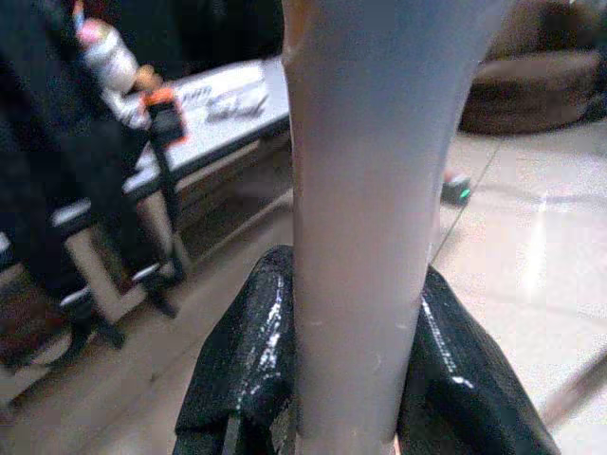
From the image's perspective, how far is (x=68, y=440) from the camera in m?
0.890

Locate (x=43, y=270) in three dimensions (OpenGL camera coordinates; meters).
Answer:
(-0.260, -0.041, -0.384)

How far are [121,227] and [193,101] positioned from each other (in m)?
0.550

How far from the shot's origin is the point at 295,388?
2.68 inches

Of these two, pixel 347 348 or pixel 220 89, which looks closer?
pixel 347 348

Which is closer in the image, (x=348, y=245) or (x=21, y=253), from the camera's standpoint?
(x=348, y=245)

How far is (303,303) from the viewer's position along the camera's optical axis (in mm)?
63

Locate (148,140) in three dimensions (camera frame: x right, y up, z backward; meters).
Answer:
(-0.218, 0.124, -0.540)

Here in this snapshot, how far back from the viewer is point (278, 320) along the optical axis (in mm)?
63

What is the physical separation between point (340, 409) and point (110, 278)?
42.68 inches

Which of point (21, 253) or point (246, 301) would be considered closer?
point (246, 301)

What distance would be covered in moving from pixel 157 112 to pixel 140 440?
0.709 m

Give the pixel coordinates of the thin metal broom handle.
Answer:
(361,209)

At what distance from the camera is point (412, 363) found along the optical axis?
0.063 meters

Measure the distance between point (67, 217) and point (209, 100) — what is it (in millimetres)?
536

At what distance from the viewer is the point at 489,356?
5.8 cm

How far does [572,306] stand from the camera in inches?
37.56

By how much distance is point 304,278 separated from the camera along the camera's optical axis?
0.061 metres
